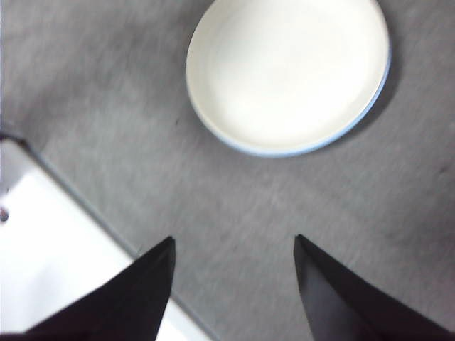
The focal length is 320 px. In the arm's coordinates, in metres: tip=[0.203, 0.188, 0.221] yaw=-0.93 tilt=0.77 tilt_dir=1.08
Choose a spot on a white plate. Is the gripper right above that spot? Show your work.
White plate: pixel (288, 71)
Spot straight below the gripper: (314, 262)
Offset right in the picture: about -0.012 m
Offset up in the picture: about 0.196 m
Picture right, in the arm's axes = (cos(yaw), sin(yaw)) = (cos(-0.93), sin(-0.93)) = (0.598, -0.802)
Picture up, in the arm's axes = (-sin(yaw), cos(yaw)) = (0.802, 0.598)
Move = offset right * picture right + offset up * picture up = -0.012 * (0.598, -0.802) + 0.196 * (0.802, 0.598) = (0.150, 0.127) m
New position = tip + move = (0.203, 0.188) + (0.150, 0.127) = (0.353, 0.315) m
Length of the move = sqrt(0.150^2 + 0.127^2) = 0.197 m
Lined up (within 0.02 m)? 0.197 >= 0.02, so no
